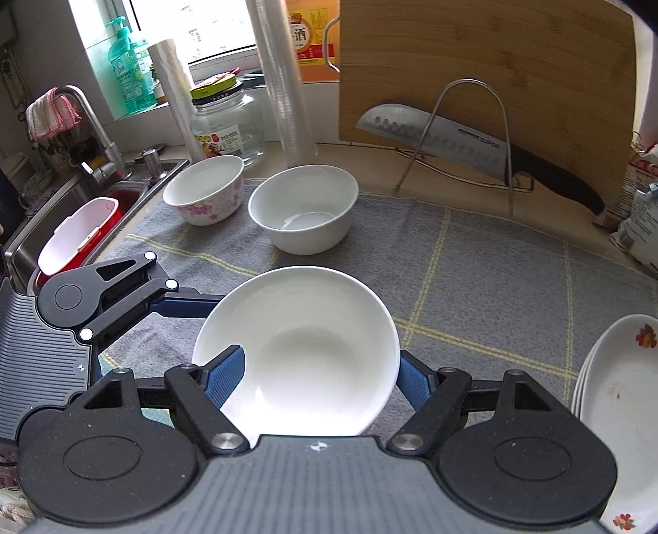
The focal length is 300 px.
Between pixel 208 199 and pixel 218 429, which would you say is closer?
pixel 218 429

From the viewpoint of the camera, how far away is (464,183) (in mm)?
341

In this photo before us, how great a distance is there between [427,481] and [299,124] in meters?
0.415

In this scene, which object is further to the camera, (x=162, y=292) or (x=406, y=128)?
(x=406, y=128)

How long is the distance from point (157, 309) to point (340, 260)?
0.181 metres

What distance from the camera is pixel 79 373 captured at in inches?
4.17

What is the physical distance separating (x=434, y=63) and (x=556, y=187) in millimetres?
182

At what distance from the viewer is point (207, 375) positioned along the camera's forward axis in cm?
10.1

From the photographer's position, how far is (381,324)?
14.2 centimetres

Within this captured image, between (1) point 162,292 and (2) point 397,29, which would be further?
(2) point 397,29

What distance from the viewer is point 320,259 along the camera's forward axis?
29.9 centimetres

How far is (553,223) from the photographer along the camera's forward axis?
0.920ft

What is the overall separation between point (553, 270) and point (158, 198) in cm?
56.5

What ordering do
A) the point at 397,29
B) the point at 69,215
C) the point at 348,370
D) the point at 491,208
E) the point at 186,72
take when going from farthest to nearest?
1. the point at 69,215
2. the point at 186,72
3. the point at 491,208
4. the point at 397,29
5. the point at 348,370

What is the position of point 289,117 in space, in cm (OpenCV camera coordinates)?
(-3.9, -21.9, 36.4)

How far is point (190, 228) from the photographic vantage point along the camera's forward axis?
0.373m

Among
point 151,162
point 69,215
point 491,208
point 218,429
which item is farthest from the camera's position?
point 69,215

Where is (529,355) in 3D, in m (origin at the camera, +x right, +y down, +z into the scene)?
(0.171, 0.060, 0.201)

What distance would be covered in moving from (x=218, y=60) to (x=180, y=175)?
36.5 cm

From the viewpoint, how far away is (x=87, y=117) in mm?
442

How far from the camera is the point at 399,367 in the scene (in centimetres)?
12.5

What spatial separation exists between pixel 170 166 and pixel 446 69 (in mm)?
517

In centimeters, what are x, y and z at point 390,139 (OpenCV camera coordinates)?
(8.3, -16.3, 31.8)
